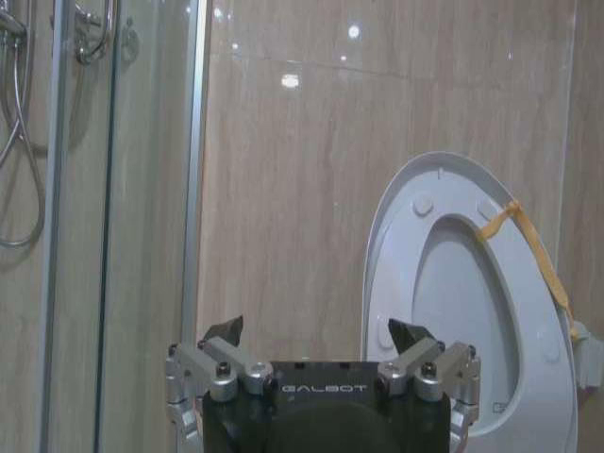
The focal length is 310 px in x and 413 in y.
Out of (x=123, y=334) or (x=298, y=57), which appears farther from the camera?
(x=298, y=57)

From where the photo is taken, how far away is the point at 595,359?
736mm

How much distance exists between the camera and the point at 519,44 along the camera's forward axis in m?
0.898

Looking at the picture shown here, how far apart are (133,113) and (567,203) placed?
1.149 metres

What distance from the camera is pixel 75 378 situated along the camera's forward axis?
434 millimetres

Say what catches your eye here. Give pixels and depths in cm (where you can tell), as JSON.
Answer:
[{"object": "lid", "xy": [397, 203], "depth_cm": 62.1}, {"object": "glass door", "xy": [123, 217]}]

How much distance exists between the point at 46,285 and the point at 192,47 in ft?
2.021

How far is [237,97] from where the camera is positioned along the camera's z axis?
0.859m

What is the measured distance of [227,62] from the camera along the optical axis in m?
0.862

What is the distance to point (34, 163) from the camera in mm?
832

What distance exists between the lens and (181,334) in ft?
2.626

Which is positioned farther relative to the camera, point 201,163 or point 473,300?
point 201,163

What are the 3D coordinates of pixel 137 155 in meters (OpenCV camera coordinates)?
(-0.303, -0.101, 0.555)

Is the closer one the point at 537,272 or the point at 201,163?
the point at 537,272

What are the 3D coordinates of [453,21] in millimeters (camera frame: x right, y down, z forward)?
(446, -460, 889)

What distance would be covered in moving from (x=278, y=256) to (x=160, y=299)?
0.306 metres

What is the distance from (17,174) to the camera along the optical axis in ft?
2.733

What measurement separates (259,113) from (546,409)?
80.6 cm
